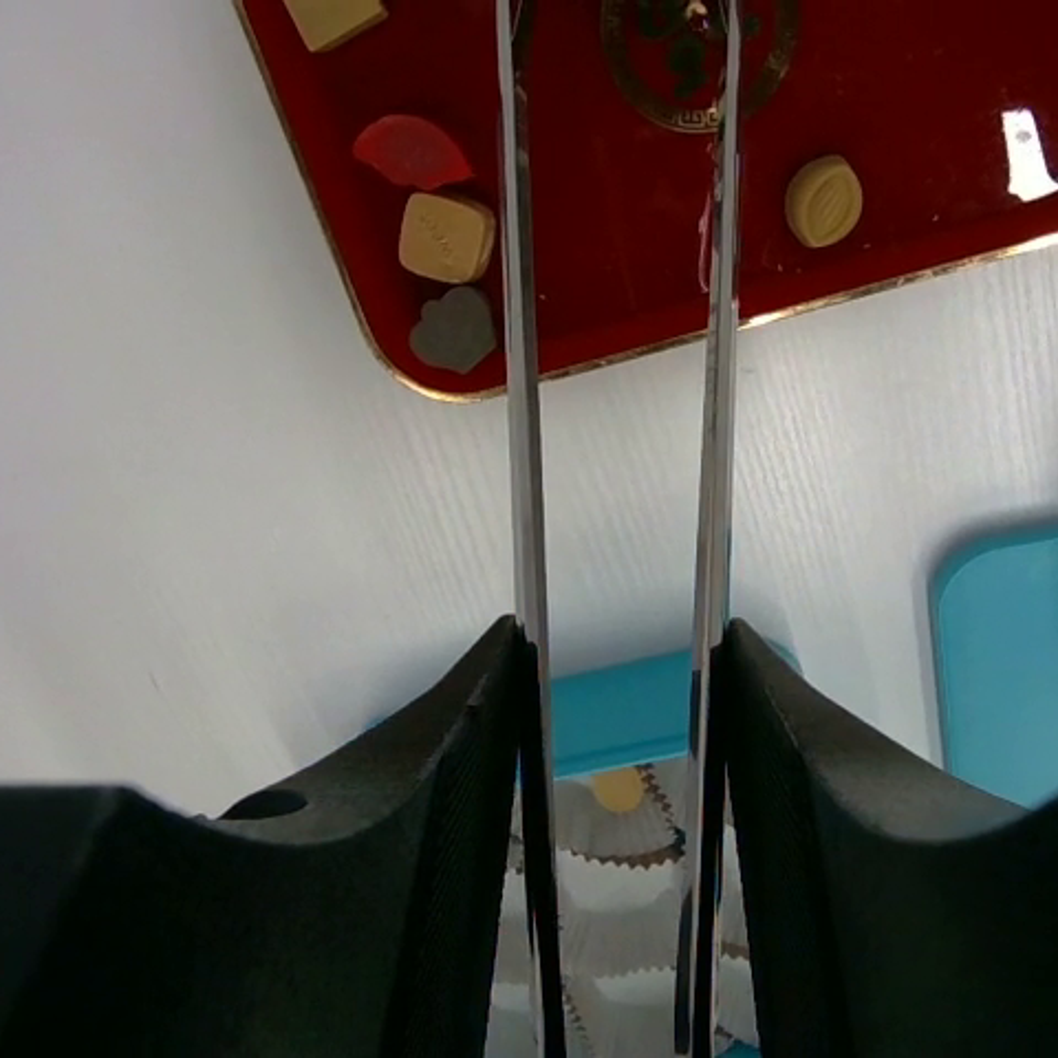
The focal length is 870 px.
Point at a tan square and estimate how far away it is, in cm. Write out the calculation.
Pixel: (450, 230)
Edge pixels: (401, 229), (491, 247)
Span in pixels = √((491 − 401)² + (247 − 229)²) = 92 px
True span ≈ 2.8 cm
Distance = focal length × true span ÷ span in pixels = 870 × 2.8 ÷ 92 = 26.5 cm
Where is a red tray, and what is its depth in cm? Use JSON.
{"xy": [920, 89], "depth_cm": 24.4}
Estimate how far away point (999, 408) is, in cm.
28.0
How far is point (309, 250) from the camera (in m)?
0.274
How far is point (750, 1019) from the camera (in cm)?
36.2
